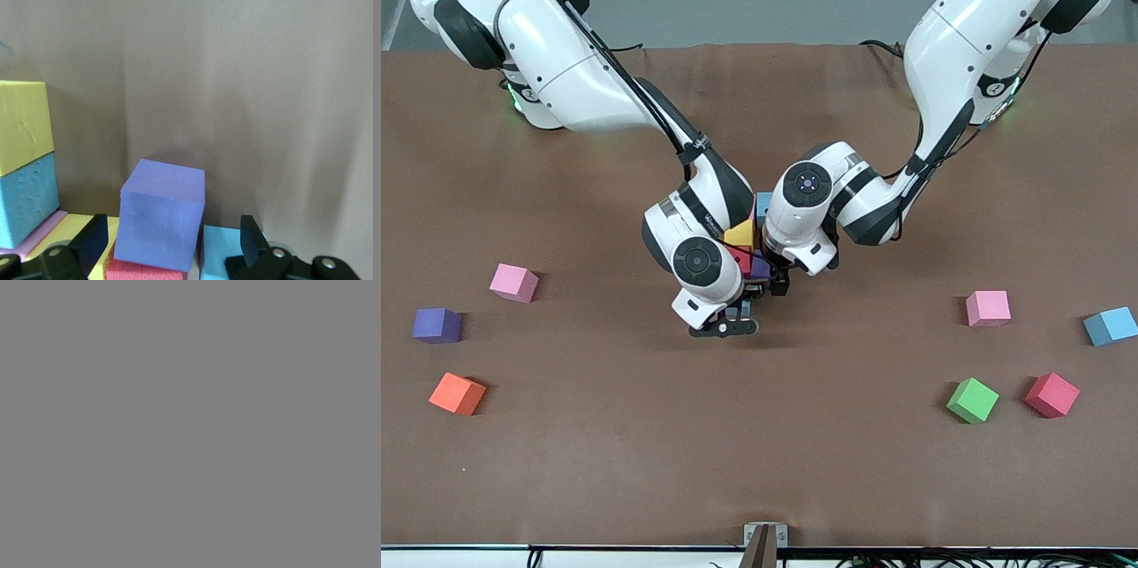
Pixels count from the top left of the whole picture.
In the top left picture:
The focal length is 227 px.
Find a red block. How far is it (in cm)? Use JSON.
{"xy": [143, 271], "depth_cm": 16.6}
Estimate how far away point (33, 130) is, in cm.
18.4
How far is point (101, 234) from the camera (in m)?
0.142
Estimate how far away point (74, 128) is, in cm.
20.3
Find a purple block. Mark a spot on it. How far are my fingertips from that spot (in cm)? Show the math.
Where the fingertips would meet: at (173, 228), depth ≈ 16.4 cm
Purple block: at (160, 216), depth ≈ 15.1 cm
Ahead = object depth - fingertip depth = 15.1 - 16.4 = -1.3 cm
Right of the fingertips ≈ -0.8 cm
Down from the fingertips ≈ -1.3 cm
Straight-line distance = √(ahead² + right² + down²) = √((-1.3)² + (-0.8)² + (-1.3)²) = 2.0 cm
